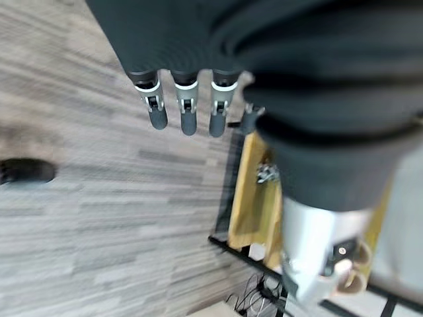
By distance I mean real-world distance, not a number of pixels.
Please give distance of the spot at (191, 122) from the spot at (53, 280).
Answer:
Roughly 685 millimetres
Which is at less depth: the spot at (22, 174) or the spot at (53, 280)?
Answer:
The spot at (22, 174)
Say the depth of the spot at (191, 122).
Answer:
Roughly 183 millimetres
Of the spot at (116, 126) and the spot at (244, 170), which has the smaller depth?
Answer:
The spot at (116, 126)
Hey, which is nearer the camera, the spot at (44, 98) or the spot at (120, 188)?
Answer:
The spot at (44, 98)
